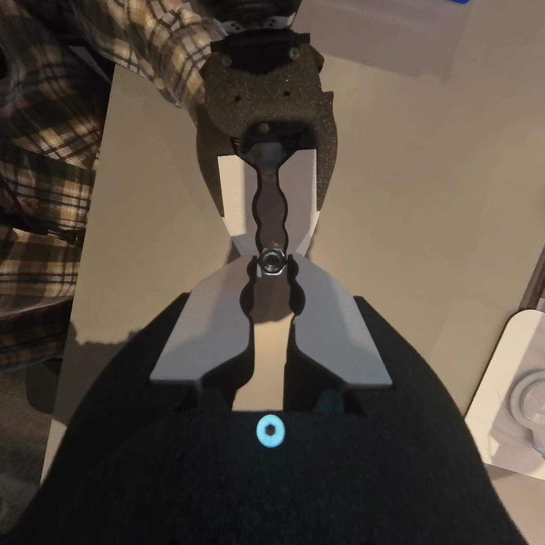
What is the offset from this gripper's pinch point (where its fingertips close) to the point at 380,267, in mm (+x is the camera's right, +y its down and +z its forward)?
(143, 2, 159)

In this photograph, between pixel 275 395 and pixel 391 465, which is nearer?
pixel 391 465

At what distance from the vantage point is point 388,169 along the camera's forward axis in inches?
11.36

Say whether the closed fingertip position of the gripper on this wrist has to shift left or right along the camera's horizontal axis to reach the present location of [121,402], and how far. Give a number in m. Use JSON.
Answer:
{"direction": "left", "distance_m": 0.038}

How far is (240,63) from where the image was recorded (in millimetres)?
138

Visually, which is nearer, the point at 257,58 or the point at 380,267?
the point at 257,58

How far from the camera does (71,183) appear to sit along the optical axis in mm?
290

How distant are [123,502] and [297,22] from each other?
0.409 metres

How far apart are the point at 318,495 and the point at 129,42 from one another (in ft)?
1.189

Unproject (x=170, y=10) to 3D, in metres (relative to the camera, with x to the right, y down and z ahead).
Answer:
(-0.088, -0.228, 0.199)

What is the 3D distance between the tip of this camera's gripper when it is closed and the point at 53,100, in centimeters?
34.7

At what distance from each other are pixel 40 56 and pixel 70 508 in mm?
413

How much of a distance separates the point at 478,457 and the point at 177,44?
0.309m

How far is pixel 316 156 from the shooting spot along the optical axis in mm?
154

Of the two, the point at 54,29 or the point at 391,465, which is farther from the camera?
the point at 54,29

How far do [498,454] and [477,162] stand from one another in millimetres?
407

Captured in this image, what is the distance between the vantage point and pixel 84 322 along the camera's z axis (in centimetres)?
31.2

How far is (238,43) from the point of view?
13.5 cm

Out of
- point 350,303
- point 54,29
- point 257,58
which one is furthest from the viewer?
point 54,29

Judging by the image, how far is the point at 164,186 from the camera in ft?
0.958

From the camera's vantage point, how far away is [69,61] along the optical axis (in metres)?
0.278

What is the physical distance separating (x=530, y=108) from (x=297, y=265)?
0.396 meters

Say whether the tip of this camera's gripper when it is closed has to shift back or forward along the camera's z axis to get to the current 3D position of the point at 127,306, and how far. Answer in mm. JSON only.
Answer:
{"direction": "forward", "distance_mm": 166}

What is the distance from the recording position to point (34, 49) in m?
0.244

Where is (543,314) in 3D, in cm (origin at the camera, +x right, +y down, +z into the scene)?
(36.0, 5.6, 30.3)

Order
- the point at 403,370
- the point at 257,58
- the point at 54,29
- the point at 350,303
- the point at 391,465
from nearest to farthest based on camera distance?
1. the point at 391,465
2. the point at 403,370
3. the point at 350,303
4. the point at 257,58
5. the point at 54,29

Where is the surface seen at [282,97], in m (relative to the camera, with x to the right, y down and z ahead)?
(0.006, -0.109, 0.142)
